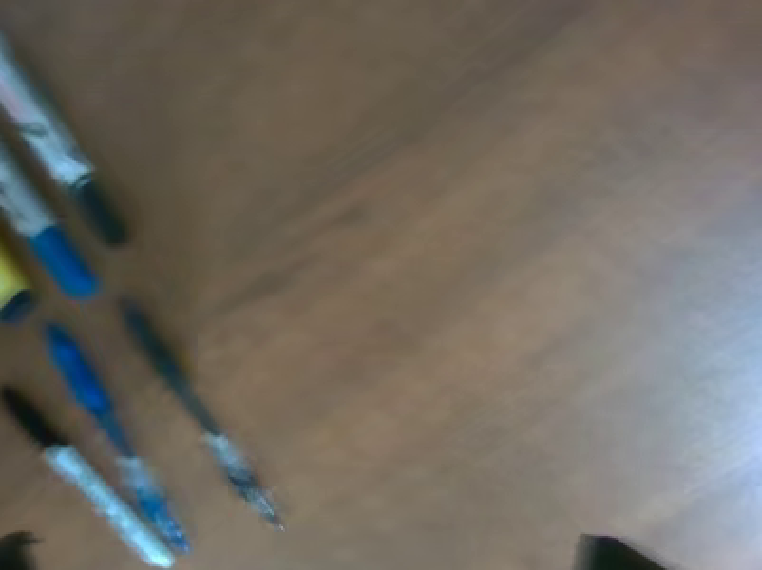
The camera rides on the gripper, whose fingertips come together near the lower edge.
Operator question: is the blue pen at column 80, row 377 to the gripper's left in this view? True or false?
True
Estimate how much forward motion is left before the fingertips come level with the blue pen at column 80, row 377.
22.1 cm
